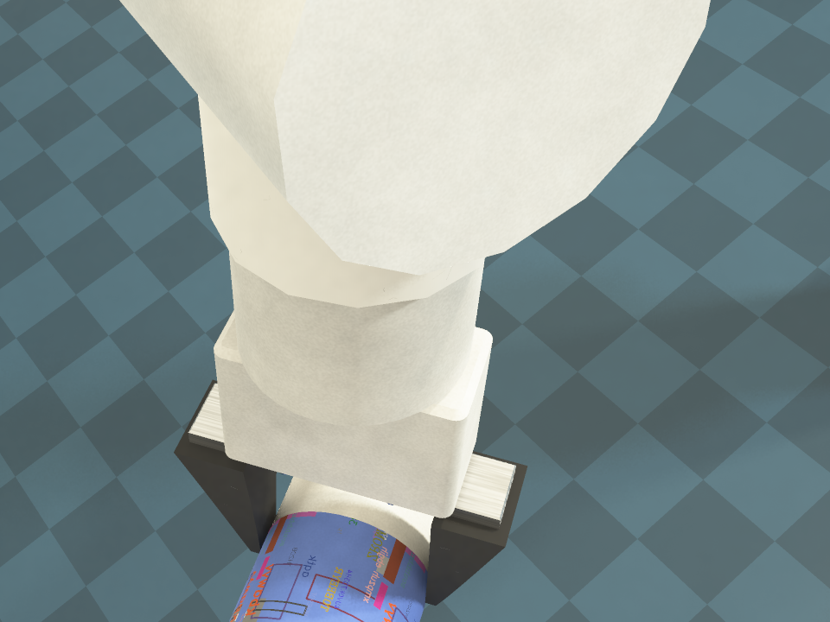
Question: How far is the spot at pixel column 194, row 137 from where the picture was taken?
A: 0.585 m B: 0.915 m
Answer: B: 0.915 m

Question: Depth reading at the spot at pixel column 373, row 30?
A: 0.175 m B: 0.043 m C: 0.069 m D: 0.110 m
Answer: A: 0.175 m

Question: Guess how far the spot at pixel column 553, row 452 is from the lens.
A: 0.690 m B: 0.333 m C: 1.428 m
Answer: A: 0.690 m

Question: The spot at pixel column 253, row 392 — depth?
A: 0.318 m B: 0.218 m
Answer: A: 0.318 m

Question: Compute the depth difference, the spot at pixel column 453, row 569 minus the spot at pixel column 212, row 138.
A: 0.123 m B: 0.078 m
Answer: A: 0.123 m

Question: Please estimate how far the spot at pixel column 253, row 392 lies from the spot at pixel column 661, row 554.
A: 0.188 m B: 0.386 m C: 0.092 m D: 0.045 m
Answer: B: 0.386 m

Question: Give the depth of the spot at pixel column 661, row 554 relative to the camera.
A: 0.640 m B: 1.368 m C: 0.299 m D: 0.140 m
Answer: A: 0.640 m

